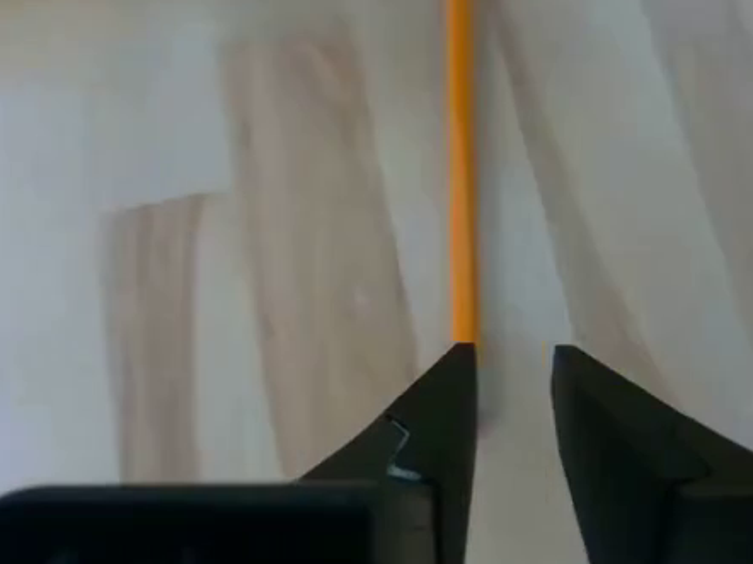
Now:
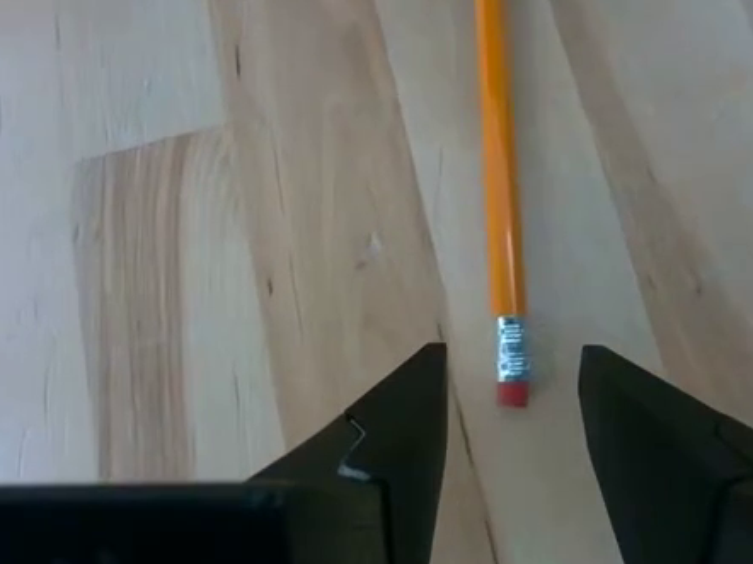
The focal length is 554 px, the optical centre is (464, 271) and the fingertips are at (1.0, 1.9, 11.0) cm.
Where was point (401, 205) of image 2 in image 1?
[381, 264]
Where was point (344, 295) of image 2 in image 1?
[332, 339]
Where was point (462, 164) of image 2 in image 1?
[433, 230]
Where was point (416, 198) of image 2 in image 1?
[394, 259]
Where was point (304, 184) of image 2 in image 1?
[300, 243]
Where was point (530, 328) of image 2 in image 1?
[485, 367]
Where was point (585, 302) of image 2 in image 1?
[529, 348]
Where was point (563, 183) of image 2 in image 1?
[515, 249]
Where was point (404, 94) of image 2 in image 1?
[385, 165]
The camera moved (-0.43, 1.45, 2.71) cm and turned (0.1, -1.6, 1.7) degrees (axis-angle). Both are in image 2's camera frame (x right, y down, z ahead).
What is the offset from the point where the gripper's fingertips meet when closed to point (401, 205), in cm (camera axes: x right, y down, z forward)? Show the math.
In image 1: (381, 264)
Lens distortion: small
Corrected for the turn = (381, 264) rotated by (-0.1, 1.6, -1.7) degrees = (397, 267)
Shift in y = 267 - 205 = 62 px
Pixels from centre = 267 - 271 = -4 px
Depth = (focal length * move down - pixels from centre * move ahead) / shift = (554 * 1.45 - (-4) * 2.71) / 62 = (803.3 - (-10.84)) / 62 = 814.14 / 62 = 13.1 cm
Right of the camera = (x - centre x) * depth / focal length = (401 - 464) * 13.1 / 554 = -1.5 cm
Down from the camera = (y - centre y) * depth / focal length = (205 - 271) * 13.1 / 554 = -1.6 cm
From the fingertips = (right, down, depth) - fingertips = (-1.5, -1.6, 13.1) - (1.0, 1.9, 11.0) = (-2.5, -3.5, 2.1) cm
Would the fingertips close on that exact spot? no
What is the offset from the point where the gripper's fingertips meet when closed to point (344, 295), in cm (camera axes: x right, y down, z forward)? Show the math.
In image 1: (332, 339)
Lens distortion: small
Corrected for the turn = (332, 339) rotated by (-0.1, 1.6, -1.7) degrees = (350, 343)
Shift in y = 343 - 295 = 48 px
Pixels from centre = 343 - 271 = 72 px
Depth = (focal length * move down - pixels from centre * move ahead) / shift = (554 * 1.45 - 72 * 2.71) / 48 = (803.3 - 195.12) / 48 = 608.18 / 48 = 12.7 cm
Right of the camera = (x - centre x) * depth / focal length = (344 - 464) * 12.7 / 554 = -2.8 cm
Down from the camera = (y - centre y) * depth / focal length = (295 - 271) * 12.7 / 554 = 0.6 cm
From the fingertips = (right, down, depth) - fingertips = (-2.8, 0.6, 12.7) - (1.0, 1.9, 11.0) = (-3.8, -1.3, 1.7) cm
Would the fingertips close on that exact spot? no
